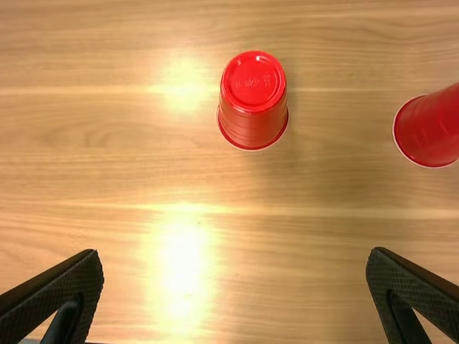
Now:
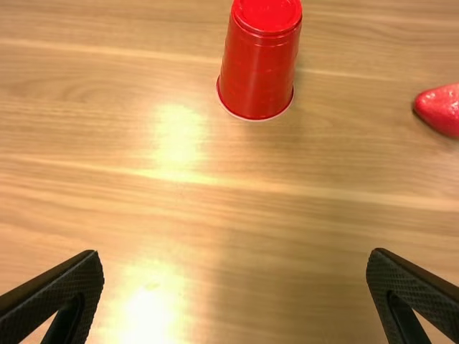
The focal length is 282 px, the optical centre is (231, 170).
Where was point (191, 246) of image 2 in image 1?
[211, 264]
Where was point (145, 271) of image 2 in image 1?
[180, 286]
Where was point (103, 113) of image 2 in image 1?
[123, 155]
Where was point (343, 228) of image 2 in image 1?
[331, 242]
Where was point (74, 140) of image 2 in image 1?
[105, 183]
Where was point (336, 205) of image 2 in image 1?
[326, 222]
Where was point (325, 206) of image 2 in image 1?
[317, 223]
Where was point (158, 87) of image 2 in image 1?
[165, 124]
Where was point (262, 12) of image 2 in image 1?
[249, 84]
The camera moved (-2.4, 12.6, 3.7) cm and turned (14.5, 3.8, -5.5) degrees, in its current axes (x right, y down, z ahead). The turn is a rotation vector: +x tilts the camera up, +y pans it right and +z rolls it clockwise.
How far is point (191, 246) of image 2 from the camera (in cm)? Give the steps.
Match in image 1: (211, 264)
Lens distortion: small
Without the rotation = (211, 264) rotated by (-14.5, -3.8, 5.5) degrees = (174, 350)
Shift in y = 350 - 246 = 104 px
Pixels from centre = 350 - 170 = 180 px
Depth = (focal length * move down - pixels from centre * move ahead) / shift = (282 * 12.6 - 180 * 3.7) / 104 = (3553.2 - 666) / 104 = 2887.2 / 104 = 27.8 cm
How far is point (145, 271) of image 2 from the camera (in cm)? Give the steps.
Match in image 1: (180, 286)
Lens distortion: small
Without the rotation = (180, 286) rotated by (-14.5, -3.8, 5.5) degrees = (134, 377)
Shift in y = 377 - 271 = 106 px
Pixels from centre = 377 - 170 = 207 px
Depth = (focal length * move down - pixels from centre * move ahead) / shift = (282 * 12.6 - 207 * 3.7) / 106 = (3553.2 - 765.9) / 106 = 2787.3 / 106 = 26.3 cm
